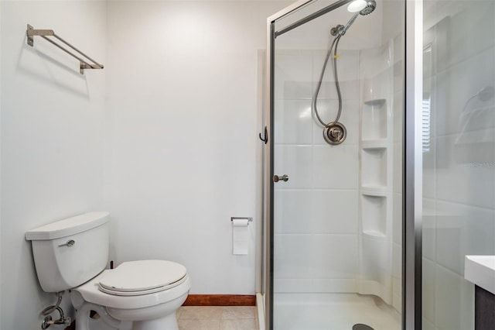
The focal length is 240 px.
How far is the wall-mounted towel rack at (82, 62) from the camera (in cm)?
114.4
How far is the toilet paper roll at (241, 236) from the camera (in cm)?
170.7
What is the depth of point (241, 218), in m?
1.74
